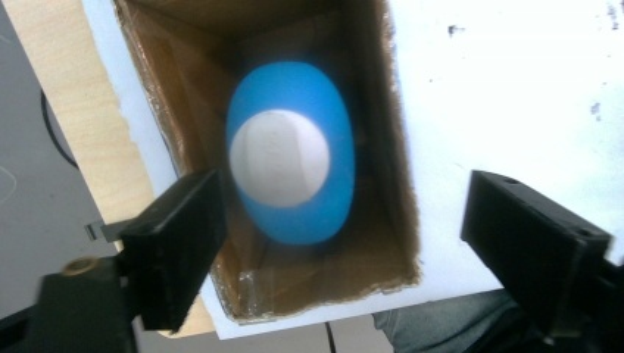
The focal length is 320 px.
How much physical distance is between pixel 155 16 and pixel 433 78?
0.22 m

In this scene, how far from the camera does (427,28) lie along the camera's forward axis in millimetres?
265

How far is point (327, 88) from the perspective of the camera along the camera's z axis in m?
0.12

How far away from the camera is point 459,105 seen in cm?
27.9

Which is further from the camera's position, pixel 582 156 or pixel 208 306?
pixel 208 306

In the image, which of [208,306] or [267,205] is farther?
[208,306]

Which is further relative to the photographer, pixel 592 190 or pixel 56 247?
pixel 56 247

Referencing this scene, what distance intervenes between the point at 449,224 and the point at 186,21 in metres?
0.28

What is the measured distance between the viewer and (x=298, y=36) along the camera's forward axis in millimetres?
268

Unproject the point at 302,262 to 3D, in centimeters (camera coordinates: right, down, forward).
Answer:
(-0.6, 5.0, 18.7)

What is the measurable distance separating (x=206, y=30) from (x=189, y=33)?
0.03 meters

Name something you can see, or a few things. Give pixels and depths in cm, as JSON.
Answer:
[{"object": "bottle", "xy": [290, 155], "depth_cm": 9.8}, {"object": "carton", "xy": [184, 96], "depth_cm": 15.0}]

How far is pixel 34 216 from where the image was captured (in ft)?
3.32

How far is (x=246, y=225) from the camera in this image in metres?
0.19

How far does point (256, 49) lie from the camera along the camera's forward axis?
272 mm

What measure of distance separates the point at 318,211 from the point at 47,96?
12.80 inches

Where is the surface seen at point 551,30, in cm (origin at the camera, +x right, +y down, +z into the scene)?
(19.6, -12.1, 26.0)

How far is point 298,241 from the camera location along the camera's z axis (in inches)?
5.74
